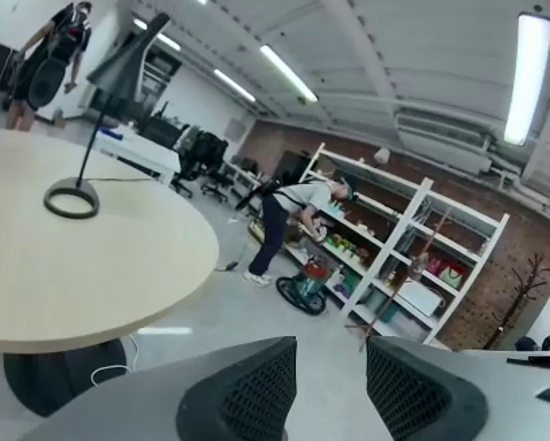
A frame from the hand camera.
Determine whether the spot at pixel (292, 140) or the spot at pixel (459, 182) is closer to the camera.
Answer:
the spot at pixel (459, 182)
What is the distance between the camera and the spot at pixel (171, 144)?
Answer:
~2.46 meters
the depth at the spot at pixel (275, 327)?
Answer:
~1.52 meters
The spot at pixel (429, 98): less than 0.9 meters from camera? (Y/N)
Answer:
N
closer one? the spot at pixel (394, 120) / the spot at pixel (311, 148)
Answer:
the spot at pixel (394, 120)
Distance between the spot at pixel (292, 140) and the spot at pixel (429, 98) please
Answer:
~3.63 meters
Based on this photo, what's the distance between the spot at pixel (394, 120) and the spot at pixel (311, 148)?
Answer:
~2.32 meters
